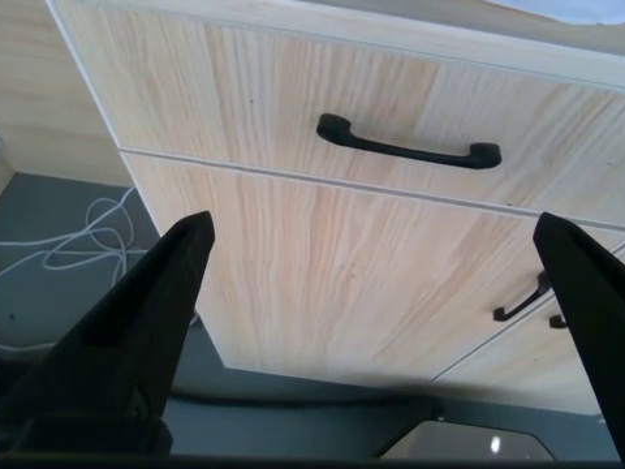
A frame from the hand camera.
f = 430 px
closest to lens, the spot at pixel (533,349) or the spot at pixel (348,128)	the spot at pixel (348,128)
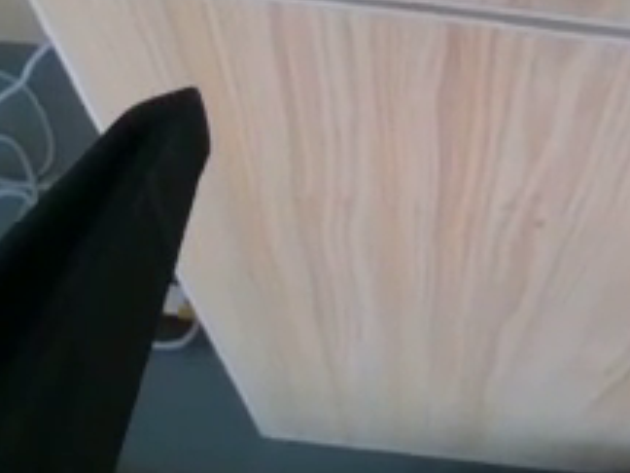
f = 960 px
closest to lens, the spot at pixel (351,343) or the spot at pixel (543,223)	the spot at pixel (543,223)
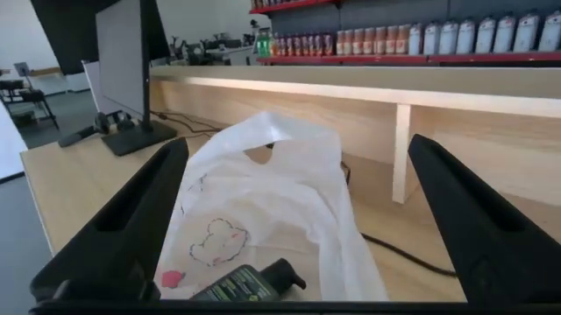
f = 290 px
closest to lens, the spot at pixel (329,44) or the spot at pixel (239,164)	the spot at pixel (239,164)
